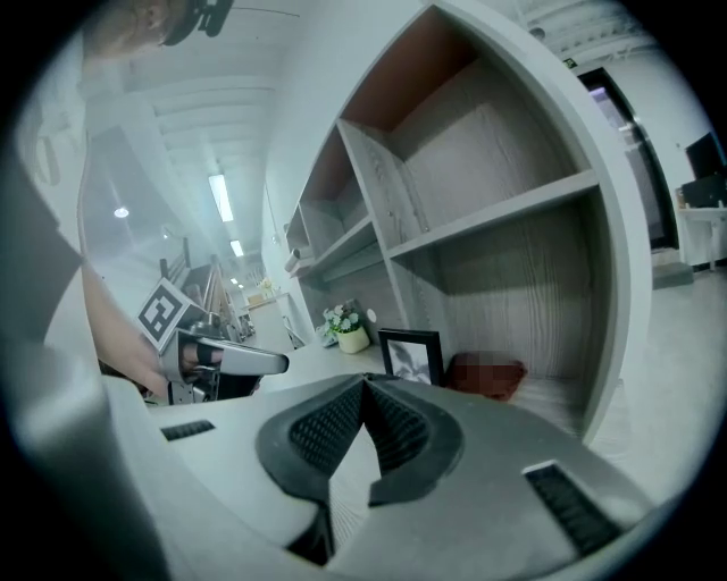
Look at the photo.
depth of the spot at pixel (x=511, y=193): 19 centimetres
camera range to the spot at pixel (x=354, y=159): 25 centimetres
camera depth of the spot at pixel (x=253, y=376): 17 centimetres
